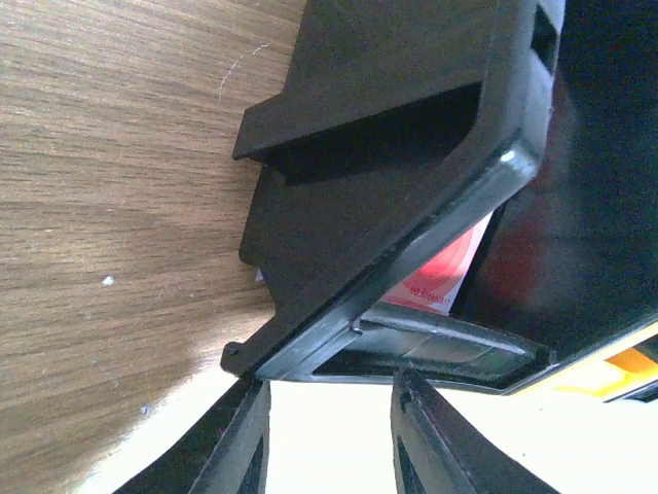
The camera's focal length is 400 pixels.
Question: Compared to the spot at pixel x=209, y=278, how much farther from the lens is the spot at pixel x=361, y=458? Give it in cm. Tell me briefly.
Answer: By about 4.0cm.

Question: Compared to the spot at pixel x=360, y=328, how much farther from the lens is the spot at pixel x=254, y=124? Give it in cm. Tell me briefly.
Answer: By about 2.2cm.

Question: Compared to the spot at pixel x=233, y=22, how much farther from the lens is the spot at pixel x=599, y=241? Give it in cm. Tell me briefly.
Answer: By about 2.7cm.

Question: depth of the spot at pixel x=647, y=246
Give it in cm. Answer in a sentence.
Answer: The spot at pixel x=647, y=246 sits about 12.6cm away.

Question: How far off is the spot at pixel x=647, y=246 from the spot at pixel x=361, y=458? Give it in cm. Answer in a sentence.
Answer: They're about 11.9cm apart.

Question: Could you tell me how far apart the spot at pixel x=599, y=241 and the spot at pixel x=233, y=22 really are? Give it in cm. Tell me briefly.
Answer: 13.5cm

Question: Length of the straight line joining the spot at pixel x=209, y=278 and the spot at pixel x=254, y=124? Give it in cm. Tell me briefly.
Answer: Straight line: 4.2cm.

